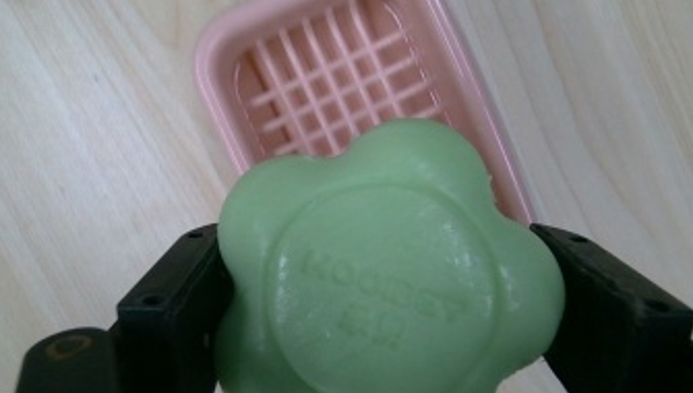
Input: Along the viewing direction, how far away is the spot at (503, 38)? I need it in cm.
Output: 18.1 cm
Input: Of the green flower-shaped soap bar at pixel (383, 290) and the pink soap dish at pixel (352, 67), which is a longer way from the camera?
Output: the pink soap dish
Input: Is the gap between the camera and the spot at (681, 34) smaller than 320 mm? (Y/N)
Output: Y
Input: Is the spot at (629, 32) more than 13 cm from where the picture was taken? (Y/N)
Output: Y
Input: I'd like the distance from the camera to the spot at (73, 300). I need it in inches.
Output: 6.9 in
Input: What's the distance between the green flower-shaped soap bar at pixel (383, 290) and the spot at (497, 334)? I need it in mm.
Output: 19 mm
